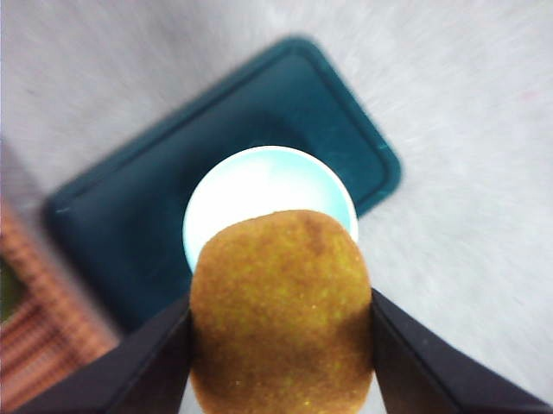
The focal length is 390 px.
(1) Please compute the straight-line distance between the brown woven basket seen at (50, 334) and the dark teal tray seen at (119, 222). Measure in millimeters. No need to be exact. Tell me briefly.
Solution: 99mm or so.
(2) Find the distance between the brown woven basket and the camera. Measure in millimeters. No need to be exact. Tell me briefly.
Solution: Around 304mm.
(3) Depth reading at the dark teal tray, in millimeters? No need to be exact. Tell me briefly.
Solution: That's 320mm.
